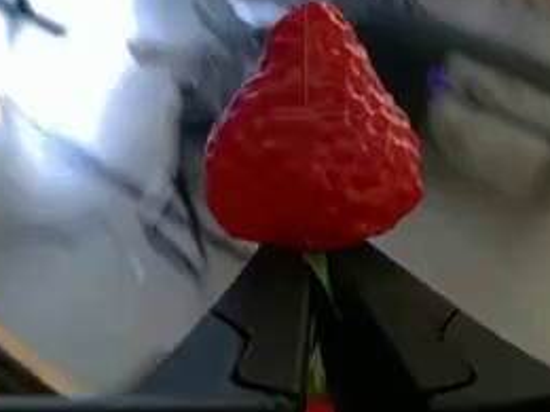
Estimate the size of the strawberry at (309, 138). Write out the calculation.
Physical size ≈ 3.2 cm
Edges: (208, 202), (386, 91)
Apparent size = sqrt((386 - 208)^2 + (202 - 91)^2) = 210 px
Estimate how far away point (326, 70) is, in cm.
10.1
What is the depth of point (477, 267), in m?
2.310
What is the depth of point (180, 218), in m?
2.130
